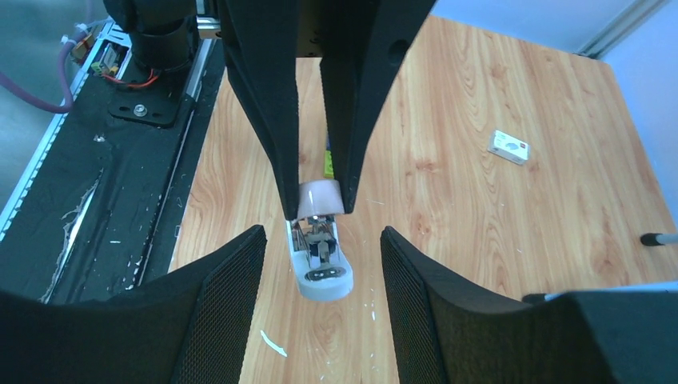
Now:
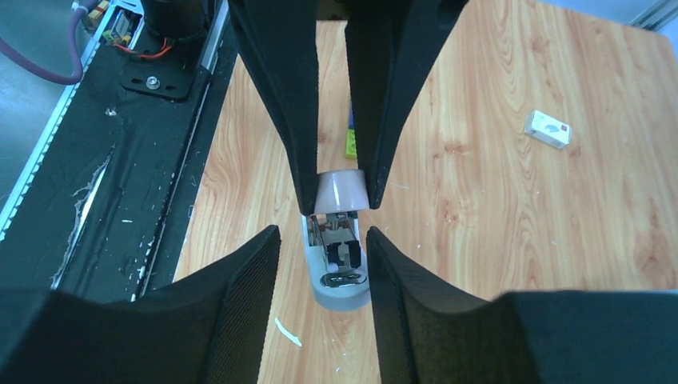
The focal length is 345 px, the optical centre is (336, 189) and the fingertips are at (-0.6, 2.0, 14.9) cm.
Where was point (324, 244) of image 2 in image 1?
[307, 246]
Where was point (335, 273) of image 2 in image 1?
[317, 269]
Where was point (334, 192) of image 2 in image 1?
[314, 198]
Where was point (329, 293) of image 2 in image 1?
[312, 285]
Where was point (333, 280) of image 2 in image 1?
[315, 276]
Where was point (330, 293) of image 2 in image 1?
[313, 285]
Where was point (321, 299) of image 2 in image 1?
[306, 291]
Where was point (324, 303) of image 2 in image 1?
[308, 295]
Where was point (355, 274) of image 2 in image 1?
[336, 269]
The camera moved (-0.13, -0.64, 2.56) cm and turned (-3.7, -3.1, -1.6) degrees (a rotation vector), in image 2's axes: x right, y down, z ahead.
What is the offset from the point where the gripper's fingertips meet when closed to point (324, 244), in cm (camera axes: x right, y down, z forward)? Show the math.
In image 1: (307, 246)
Lens distortion: small
Corrected for the turn = (307, 246) rotated by (3.7, 3.1, 1.6) degrees = (325, 223)
Parallax in y = 223 - 244 = -21 px
Pixels from centre = 223 - 189 = 34 px
Depth = (focal length * move down - pixels from centre * move ahead) / parallax = (345 * (-0.64) - 34 * 2.56) / (-21) = (-220.8 - 87.04) / (-21) = -307.84 / (-21) = 14.7 cm
Right of the camera = (x - centre x) * depth / focal length = (324 - 336) * 14.7 / 345 = -0.5 cm
Down from the camera = (y - centre y) * depth / focal length = (244 - 189) * 14.7 / 345 = 2.3 cm
Offset = (right, down, depth) - fingertips = (-0.5, 2.3, 14.7) - (-0.6, 2.0, 14.9) = (0.1, 0.3, -0.2) cm
Would closing now pinch that exact spot? yes
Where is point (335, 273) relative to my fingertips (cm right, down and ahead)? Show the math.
In image 1: (317, 269)
Lens distortion: small
Corrected for the turn = (317, 269) rotated by (3.7, 3.1, 1.6) degrees = (334, 245)
Parallax in y = 245 - 273 = -28 px
Pixels from centre = 245 - 189 = 56 px
Depth = (focal length * move down - pixels from centre * move ahead) / parallax = (345 * (-0.64) - 56 * 2.56) / (-28) = (-220.8 - 143.36) / (-28) = -364.16 / (-28) = 13.0 cm
Right of the camera = (x - centre x) * depth / focal length = (335 - 336) * 13.0 / 345 = 0.0 cm
Down from the camera = (y - centre y) * depth / focal length = (273 - 189) * 13.0 / 345 = 3.2 cm
Offset = (right, down, depth) - fingertips = (0.0, 3.2, 13.0) - (-0.6, 2.0, 14.9) = (0.6, 1.2, -1.9) cm
Would closing now pinch that exact spot? yes
